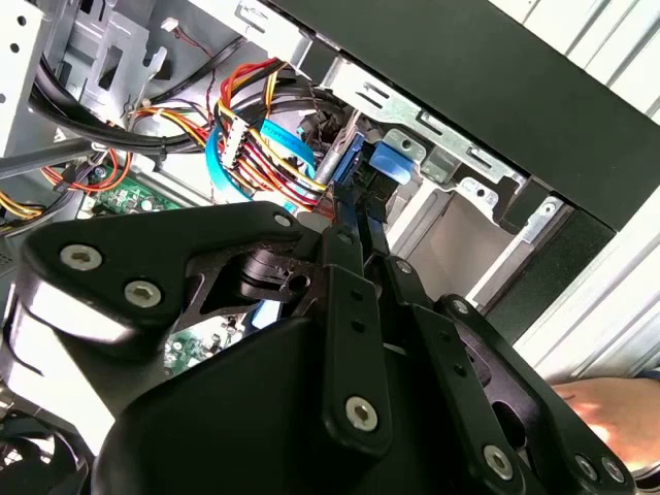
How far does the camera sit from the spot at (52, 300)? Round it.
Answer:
0.06m.
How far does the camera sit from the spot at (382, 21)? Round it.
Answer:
0.13m.
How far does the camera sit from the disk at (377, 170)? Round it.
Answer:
0.17m.
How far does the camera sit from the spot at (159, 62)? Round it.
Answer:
0.25m.
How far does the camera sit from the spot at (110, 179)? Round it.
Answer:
0.30m.
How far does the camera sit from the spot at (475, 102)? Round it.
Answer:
0.14m.
